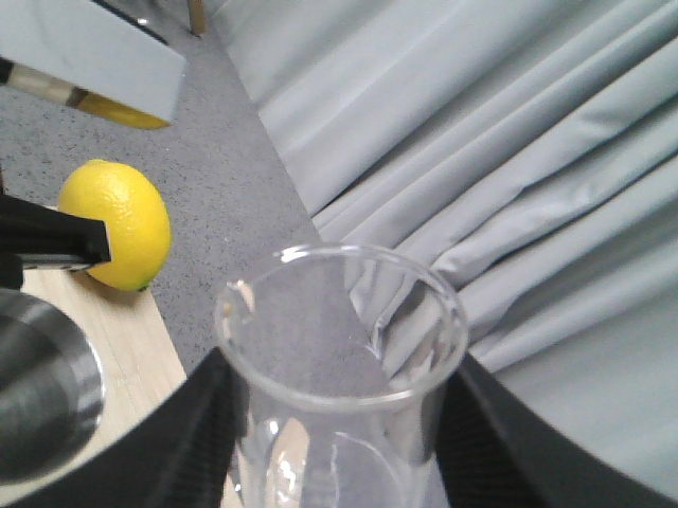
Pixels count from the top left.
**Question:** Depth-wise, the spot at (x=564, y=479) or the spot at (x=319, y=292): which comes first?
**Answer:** The spot at (x=564, y=479).

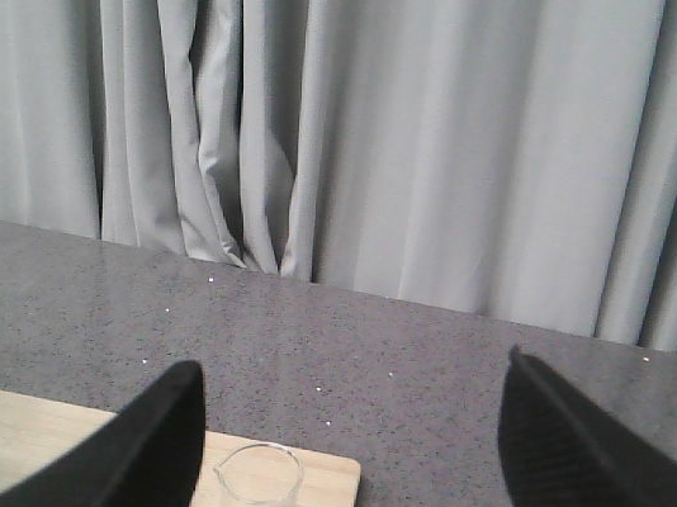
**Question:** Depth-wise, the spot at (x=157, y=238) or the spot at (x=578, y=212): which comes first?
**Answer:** The spot at (x=578, y=212).

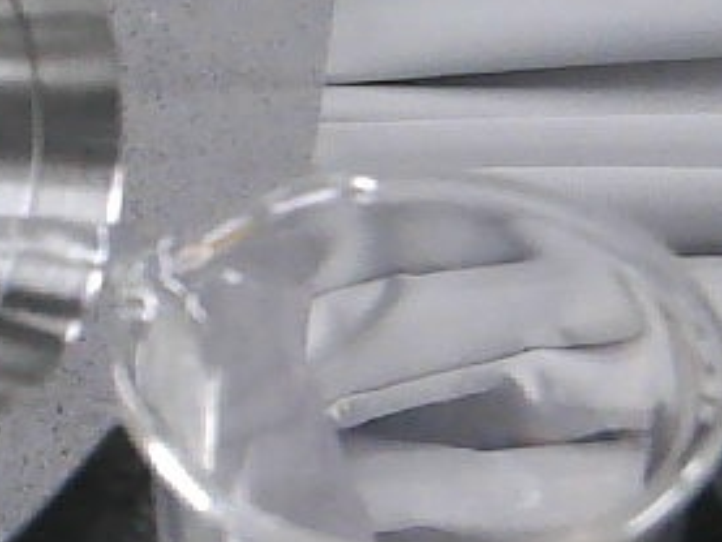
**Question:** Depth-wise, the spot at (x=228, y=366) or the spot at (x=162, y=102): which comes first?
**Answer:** The spot at (x=228, y=366).

